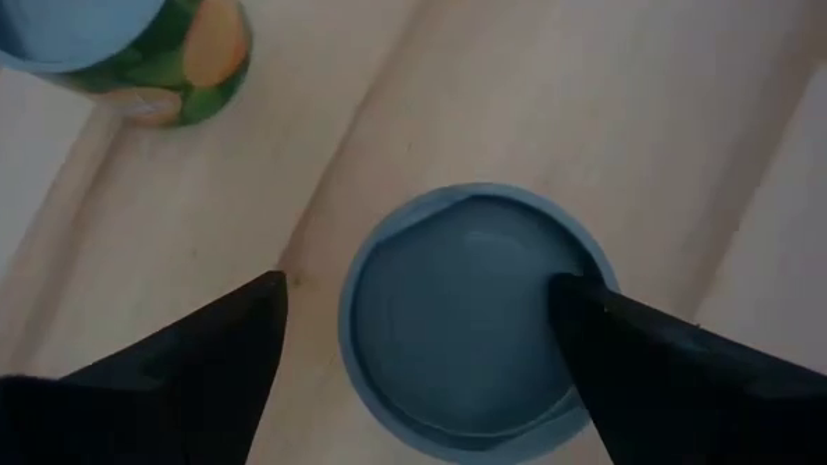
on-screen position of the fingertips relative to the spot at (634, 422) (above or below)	above
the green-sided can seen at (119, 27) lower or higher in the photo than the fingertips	higher
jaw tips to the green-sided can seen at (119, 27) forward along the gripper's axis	3 cm
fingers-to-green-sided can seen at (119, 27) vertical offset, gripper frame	up 6 cm
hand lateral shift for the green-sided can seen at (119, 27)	left 8 cm
